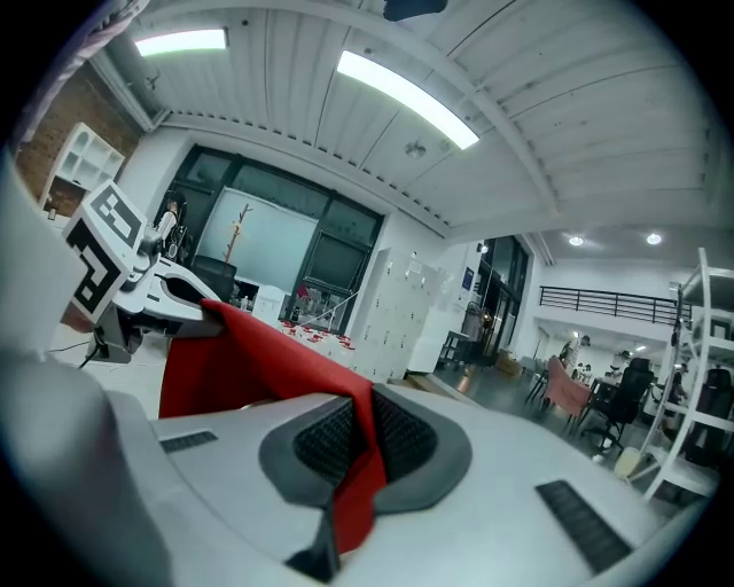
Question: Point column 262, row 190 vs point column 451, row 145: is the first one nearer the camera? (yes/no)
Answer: no

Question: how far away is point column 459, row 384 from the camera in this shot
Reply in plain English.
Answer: The estimated depth of point column 459, row 384 from the camera is 250 cm.

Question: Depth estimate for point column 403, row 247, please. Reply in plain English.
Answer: Seen from the camera, point column 403, row 247 lies at a depth of 288 cm.

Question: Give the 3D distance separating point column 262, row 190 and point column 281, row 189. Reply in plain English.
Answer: distance from point column 262, row 190 to point column 281, row 189 is roughly 32 cm

